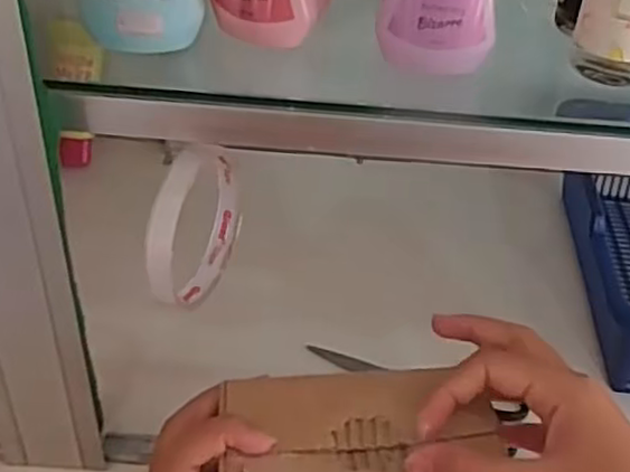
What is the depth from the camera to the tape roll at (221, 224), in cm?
37.6
